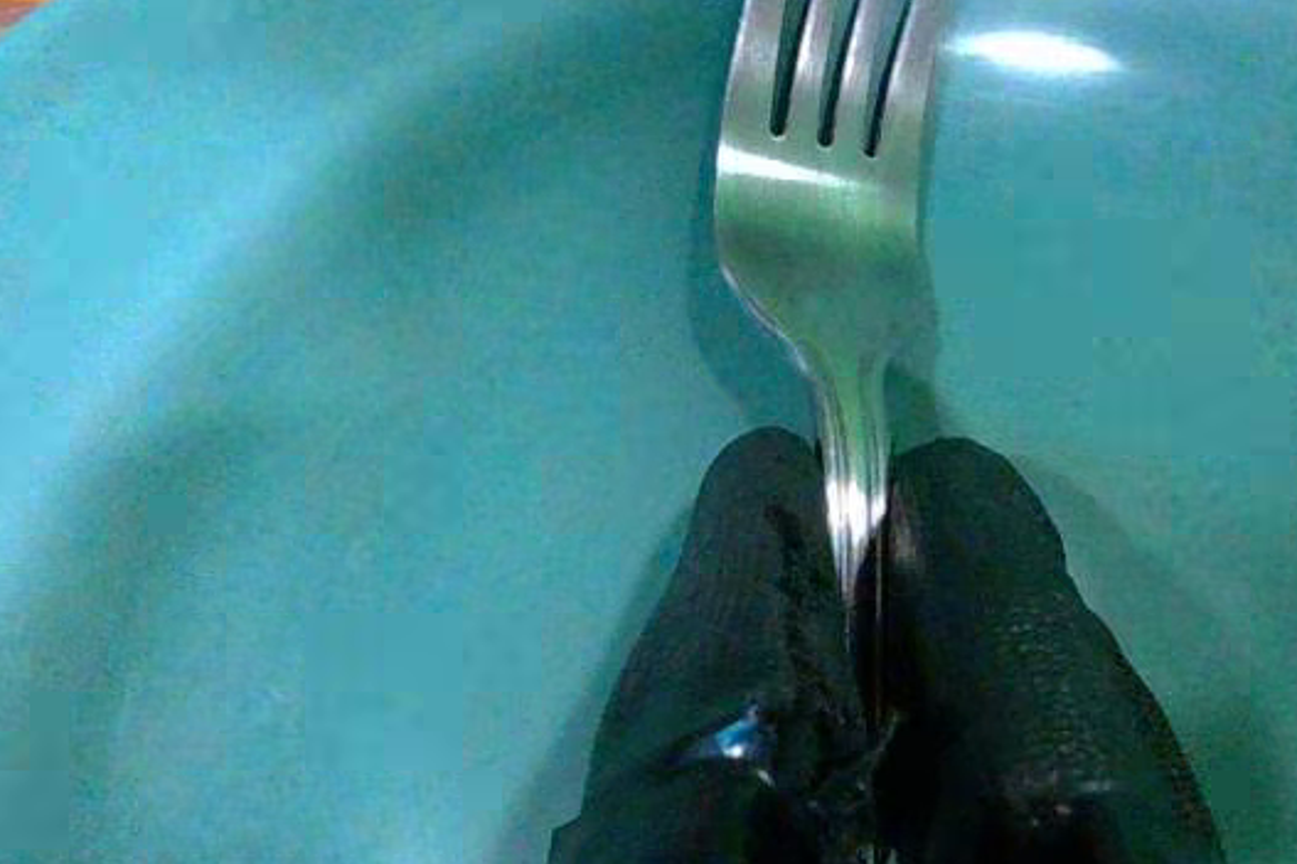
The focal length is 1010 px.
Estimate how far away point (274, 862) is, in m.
0.088
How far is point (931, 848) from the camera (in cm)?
6.7
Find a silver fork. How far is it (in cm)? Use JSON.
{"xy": [818, 180], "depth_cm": 10.5}
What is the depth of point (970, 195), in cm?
11.0
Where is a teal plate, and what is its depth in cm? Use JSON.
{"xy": [375, 355], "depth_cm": 10.2}
